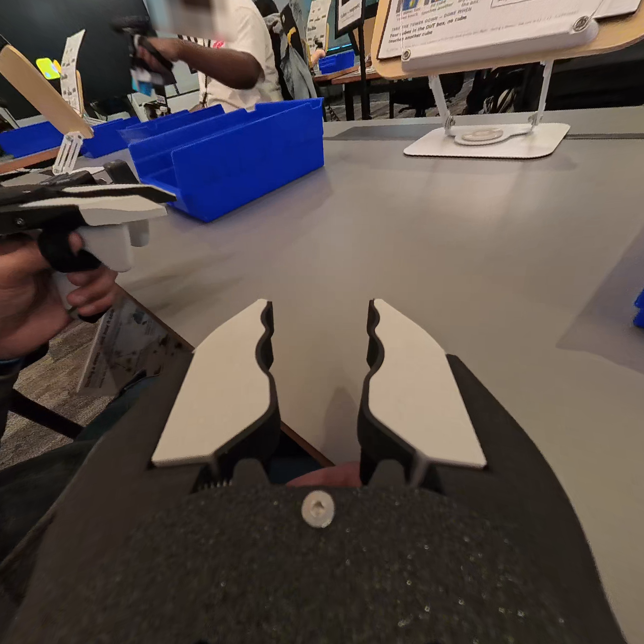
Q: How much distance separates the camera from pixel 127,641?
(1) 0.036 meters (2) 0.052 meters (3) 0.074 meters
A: (1) 0.036 meters
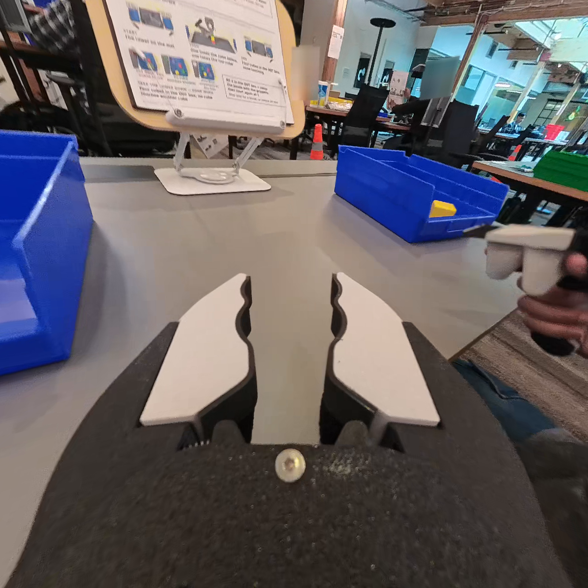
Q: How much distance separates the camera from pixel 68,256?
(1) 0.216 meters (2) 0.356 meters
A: (1) 0.216 meters
